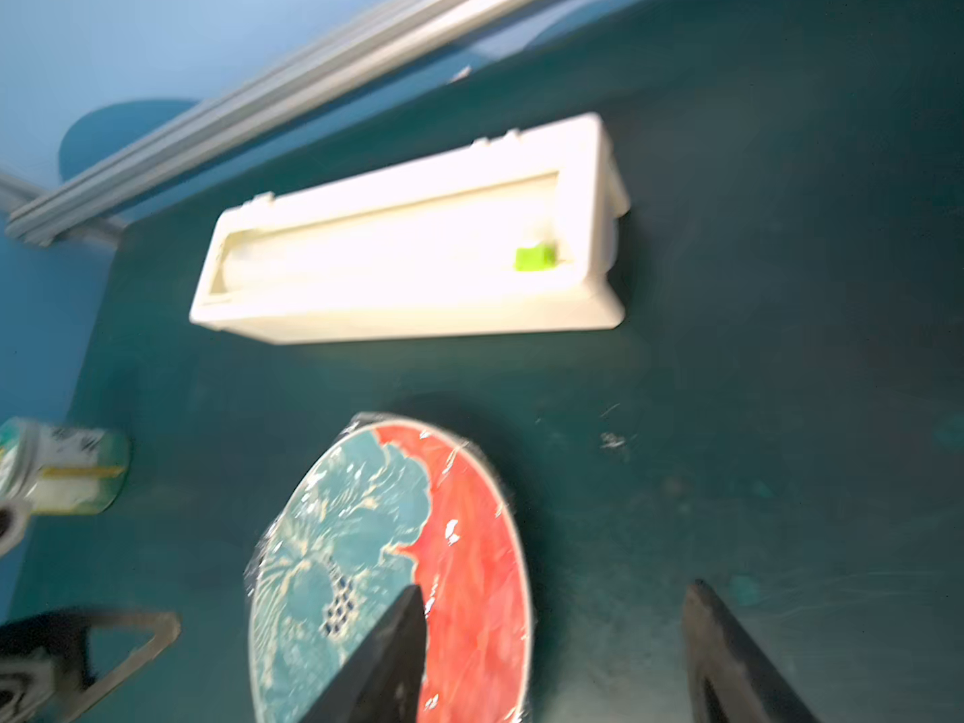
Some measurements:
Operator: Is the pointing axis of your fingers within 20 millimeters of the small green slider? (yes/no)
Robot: no
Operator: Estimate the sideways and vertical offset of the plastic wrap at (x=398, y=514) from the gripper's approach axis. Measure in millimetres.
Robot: Move the gripper 101 millimeters left and 136 millimeters down.
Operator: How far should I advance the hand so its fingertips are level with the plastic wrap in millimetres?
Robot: The plastic wrap is 176 millimeters ahead.
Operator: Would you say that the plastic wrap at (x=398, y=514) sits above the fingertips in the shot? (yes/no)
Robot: Yes.
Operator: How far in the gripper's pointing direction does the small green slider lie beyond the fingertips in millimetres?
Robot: About 171 millimeters.
